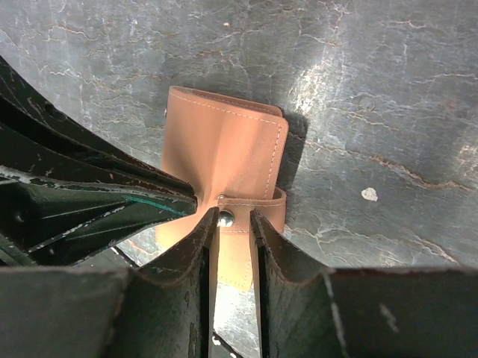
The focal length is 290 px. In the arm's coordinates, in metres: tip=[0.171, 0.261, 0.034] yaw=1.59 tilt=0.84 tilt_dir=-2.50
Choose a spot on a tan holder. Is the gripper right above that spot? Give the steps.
Tan holder: at (222, 147)
Spot straight below the gripper: (239, 211)
Offset right in the image ≈ -0.009 m
Offset up in the image ≈ 0.033 m
Image right, in the arm's axes = (cos(yaw), sin(yaw)) = (cos(1.59), sin(1.59)) = (-0.019, 1.000)
Image up, in the arm's axes = (-sin(yaw), cos(yaw)) = (-1.000, -0.019)
Move = offset right · image right + offset up · image up = -0.009 · (-0.019, 1.000) + 0.033 · (-1.000, -0.019) = (-0.033, -0.010) m
New position = tip + move = (0.171, 0.261) + (-0.033, -0.010) = (0.138, 0.251) m
Distance to move = √((-0.033)² + (-0.010)²) = 0.034 m
Lined up (within 0.02 m)? 0.034 ≥ 0.02, so no
